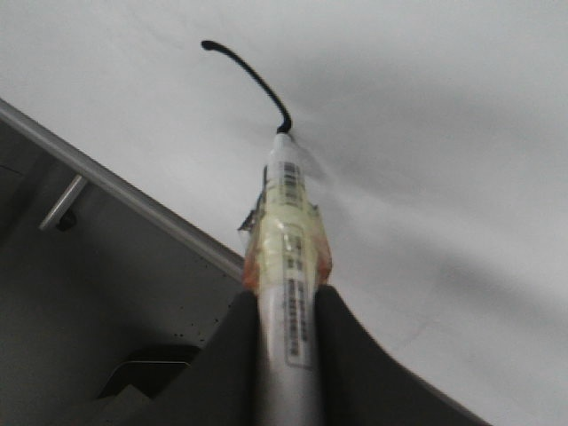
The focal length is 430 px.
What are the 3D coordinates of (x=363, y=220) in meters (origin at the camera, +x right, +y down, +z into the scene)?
(0.031, 0.007, 0.177)

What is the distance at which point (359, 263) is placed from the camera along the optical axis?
0.19 m

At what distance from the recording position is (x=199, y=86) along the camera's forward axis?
18.2 centimetres

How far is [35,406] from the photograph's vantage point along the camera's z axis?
1.11 meters

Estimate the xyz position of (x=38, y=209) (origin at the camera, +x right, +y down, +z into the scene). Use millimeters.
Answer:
(-693, 15, 1219)

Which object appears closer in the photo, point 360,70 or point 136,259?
point 360,70

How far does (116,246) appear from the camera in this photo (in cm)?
117.3

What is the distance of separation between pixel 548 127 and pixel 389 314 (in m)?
0.12

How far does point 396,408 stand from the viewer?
0.07 metres

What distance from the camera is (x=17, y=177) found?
3.726ft

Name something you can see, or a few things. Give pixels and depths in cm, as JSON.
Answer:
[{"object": "white marker", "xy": [289, 231], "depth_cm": 11.8}, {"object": "short curved black stroke", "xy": [252, 73], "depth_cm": 16.2}]

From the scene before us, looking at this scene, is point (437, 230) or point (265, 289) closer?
point (265, 289)

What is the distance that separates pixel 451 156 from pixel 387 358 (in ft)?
0.26

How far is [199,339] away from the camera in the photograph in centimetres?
110.2

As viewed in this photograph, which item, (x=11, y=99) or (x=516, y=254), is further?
(x=11, y=99)

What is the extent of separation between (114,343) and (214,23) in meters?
1.14

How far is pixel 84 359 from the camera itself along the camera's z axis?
3.695ft

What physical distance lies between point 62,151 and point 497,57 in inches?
10.01
